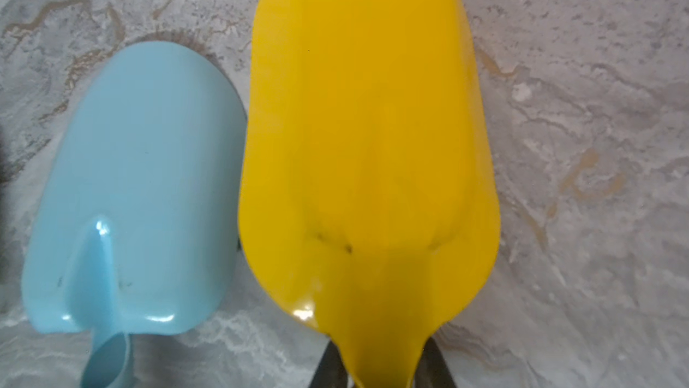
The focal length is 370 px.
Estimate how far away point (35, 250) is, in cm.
10.9
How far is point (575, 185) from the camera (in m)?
0.107
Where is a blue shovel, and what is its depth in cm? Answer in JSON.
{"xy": [137, 190], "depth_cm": 10.8}
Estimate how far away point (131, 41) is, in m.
0.131
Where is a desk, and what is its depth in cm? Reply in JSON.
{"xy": [676, 111], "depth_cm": 10.5}
